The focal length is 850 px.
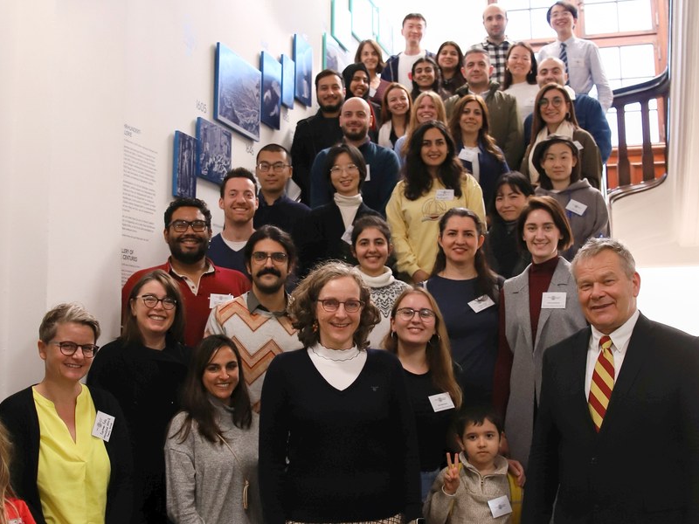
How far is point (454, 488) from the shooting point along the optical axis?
297cm

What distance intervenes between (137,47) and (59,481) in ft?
8.10

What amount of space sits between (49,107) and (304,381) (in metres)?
1.64

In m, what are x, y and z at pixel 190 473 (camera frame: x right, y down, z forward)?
(-0.55, 0.73, 2.91)

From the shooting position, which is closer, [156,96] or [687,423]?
[687,423]

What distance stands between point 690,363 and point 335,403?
0.99 metres

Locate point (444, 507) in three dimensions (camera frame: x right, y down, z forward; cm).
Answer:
(33, 86, 297)

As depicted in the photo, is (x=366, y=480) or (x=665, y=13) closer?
(x=366, y=480)

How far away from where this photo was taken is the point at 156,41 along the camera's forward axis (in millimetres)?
4554

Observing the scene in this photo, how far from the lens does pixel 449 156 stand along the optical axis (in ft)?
14.6

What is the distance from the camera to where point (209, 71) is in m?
5.22

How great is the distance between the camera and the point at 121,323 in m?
3.89

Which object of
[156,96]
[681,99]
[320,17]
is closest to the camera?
[156,96]

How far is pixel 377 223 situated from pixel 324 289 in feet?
3.63

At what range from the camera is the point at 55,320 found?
9.20ft

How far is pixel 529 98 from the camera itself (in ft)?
19.7

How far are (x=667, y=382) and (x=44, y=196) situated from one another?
7.87 ft

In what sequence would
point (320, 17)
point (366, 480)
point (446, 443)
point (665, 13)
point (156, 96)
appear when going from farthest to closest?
point (665, 13) > point (320, 17) > point (156, 96) > point (446, 443) > point (366, 480)

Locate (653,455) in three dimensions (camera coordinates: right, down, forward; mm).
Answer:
(738, 470, 2080)

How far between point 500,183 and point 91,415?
240 centimetres

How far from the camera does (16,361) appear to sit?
3211 mm

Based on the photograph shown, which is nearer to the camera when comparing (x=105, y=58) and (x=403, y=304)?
(x=403, y=304)

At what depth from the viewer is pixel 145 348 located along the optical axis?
3145 millimetres
